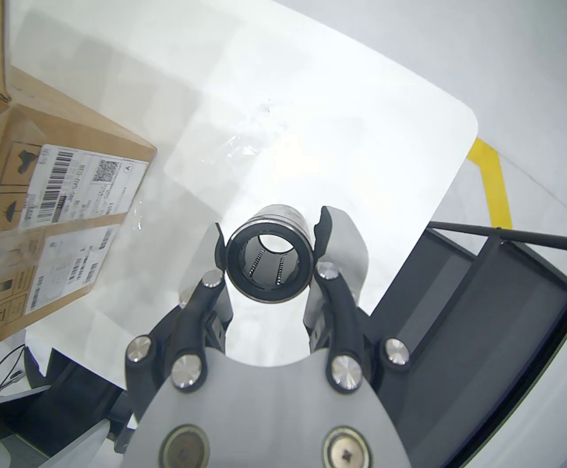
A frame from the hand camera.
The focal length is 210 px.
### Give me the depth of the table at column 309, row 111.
Around 9.8 in.

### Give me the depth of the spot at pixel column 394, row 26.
Around 30.4 in.

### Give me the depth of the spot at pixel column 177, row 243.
Around 11.1 in.

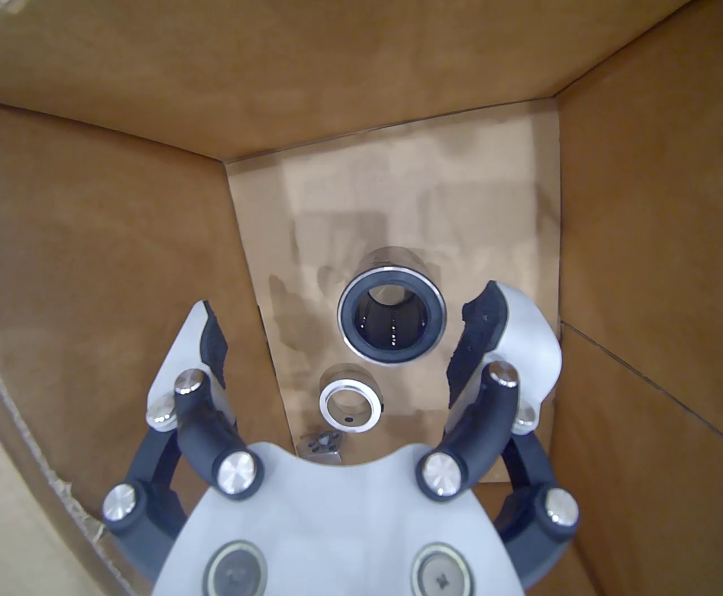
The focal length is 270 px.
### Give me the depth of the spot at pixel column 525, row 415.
Around 2.9 in.

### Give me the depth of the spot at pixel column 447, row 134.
Around 6.2 in.

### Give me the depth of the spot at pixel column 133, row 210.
Around 4.7 in.

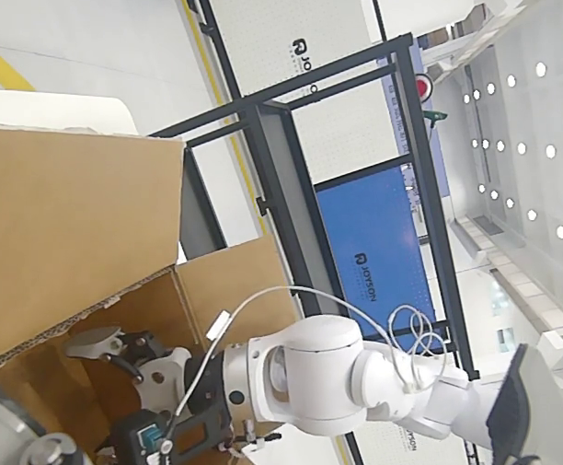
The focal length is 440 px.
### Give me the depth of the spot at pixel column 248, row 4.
Around 120.0 in.

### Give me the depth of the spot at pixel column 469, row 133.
Around 253.5 in.

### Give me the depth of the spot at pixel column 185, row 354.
Around 16.1 in.

